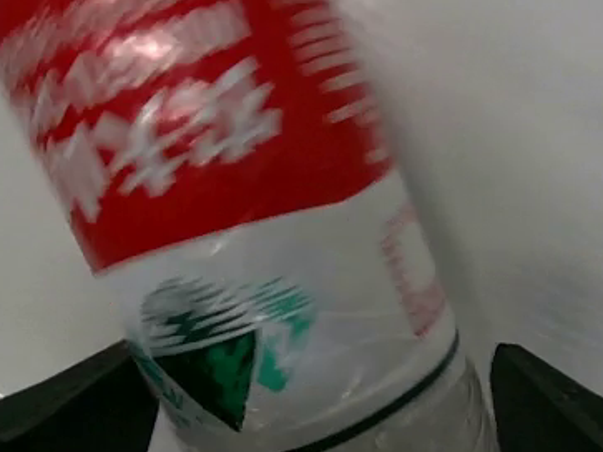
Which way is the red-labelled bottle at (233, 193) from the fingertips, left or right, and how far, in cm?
left 1.2
